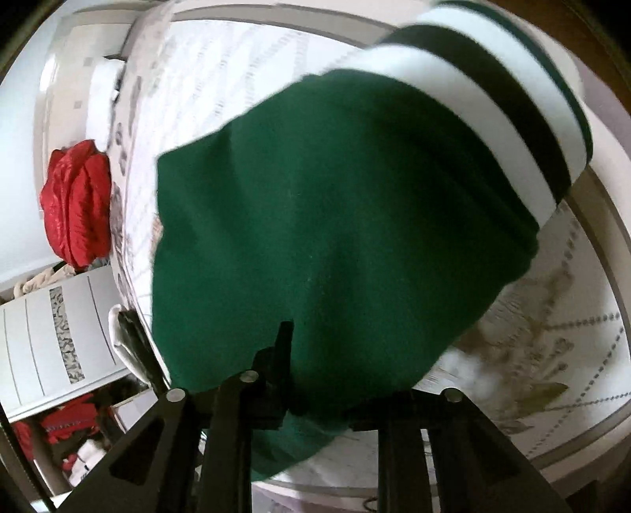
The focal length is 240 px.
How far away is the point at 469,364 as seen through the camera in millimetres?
125

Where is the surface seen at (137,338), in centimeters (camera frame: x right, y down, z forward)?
(-82.9, 33.2, 86.3)

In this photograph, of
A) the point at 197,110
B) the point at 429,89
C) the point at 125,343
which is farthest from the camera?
the point at 125,343

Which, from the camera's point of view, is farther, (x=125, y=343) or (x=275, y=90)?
(x=125, y=343)

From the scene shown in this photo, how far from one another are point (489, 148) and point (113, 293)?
8.003 ft

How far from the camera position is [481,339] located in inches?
4.66

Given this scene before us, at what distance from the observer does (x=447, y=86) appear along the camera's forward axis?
92mm

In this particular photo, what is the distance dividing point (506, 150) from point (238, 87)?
0.230 meters

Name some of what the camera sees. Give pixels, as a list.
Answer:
- red garment (75, 205)

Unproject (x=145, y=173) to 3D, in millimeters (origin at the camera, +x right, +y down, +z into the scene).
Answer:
(-345, -190, 374)

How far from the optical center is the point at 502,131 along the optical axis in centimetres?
8.3

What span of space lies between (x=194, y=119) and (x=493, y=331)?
362 millimetres

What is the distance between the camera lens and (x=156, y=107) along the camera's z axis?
1.004 feet

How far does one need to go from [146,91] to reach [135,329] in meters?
0.986

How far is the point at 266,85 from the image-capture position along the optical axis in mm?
162

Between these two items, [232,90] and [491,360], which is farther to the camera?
[232,90]

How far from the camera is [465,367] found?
0.128 metres

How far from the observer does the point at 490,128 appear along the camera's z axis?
3.40 inches
